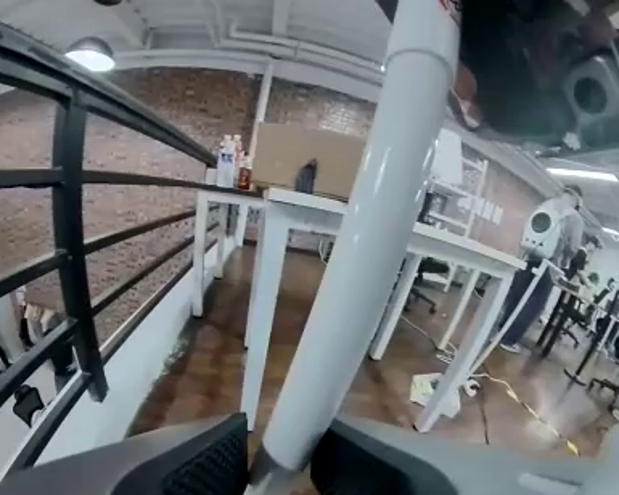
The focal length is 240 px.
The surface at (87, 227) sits 289 cm from the camera.
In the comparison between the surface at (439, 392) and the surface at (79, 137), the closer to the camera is the surface at (79, 137).
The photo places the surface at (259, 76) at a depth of 303 cm.
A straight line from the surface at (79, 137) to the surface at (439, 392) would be 134 cm long.
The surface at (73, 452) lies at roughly 29 cm from the camera.
